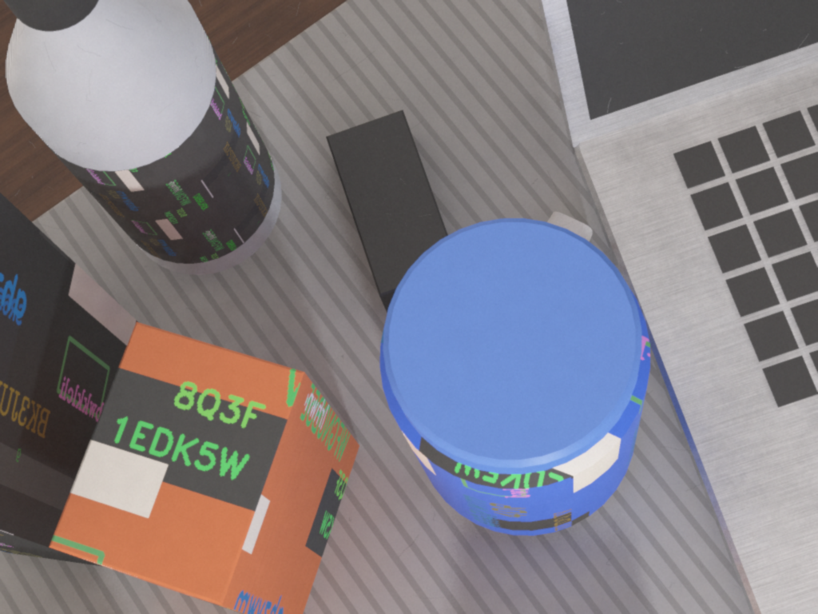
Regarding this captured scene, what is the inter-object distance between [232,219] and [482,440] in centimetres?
17.7

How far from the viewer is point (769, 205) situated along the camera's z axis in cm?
55.7

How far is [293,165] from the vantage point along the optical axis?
0.600 metres

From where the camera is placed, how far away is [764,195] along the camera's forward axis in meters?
0.559

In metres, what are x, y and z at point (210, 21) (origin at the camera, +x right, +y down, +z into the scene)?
(-0.209, -0.300, 1.478)

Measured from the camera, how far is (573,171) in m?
0.585

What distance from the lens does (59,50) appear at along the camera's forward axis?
1.430 feet

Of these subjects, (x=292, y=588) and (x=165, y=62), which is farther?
(x=292, y=588)

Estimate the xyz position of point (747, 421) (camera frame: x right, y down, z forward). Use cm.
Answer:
(12.9, 4.4, 53.5)

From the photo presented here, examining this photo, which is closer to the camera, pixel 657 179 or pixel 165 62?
pixel 165 62

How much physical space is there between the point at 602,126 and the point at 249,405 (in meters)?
0.210

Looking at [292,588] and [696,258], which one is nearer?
[292,588]

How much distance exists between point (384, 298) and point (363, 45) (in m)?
0.124

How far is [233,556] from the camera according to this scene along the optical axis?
431 mm

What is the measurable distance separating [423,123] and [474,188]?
3.7 centimetres

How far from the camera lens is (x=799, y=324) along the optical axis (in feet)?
1.780

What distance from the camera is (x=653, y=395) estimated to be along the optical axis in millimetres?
554
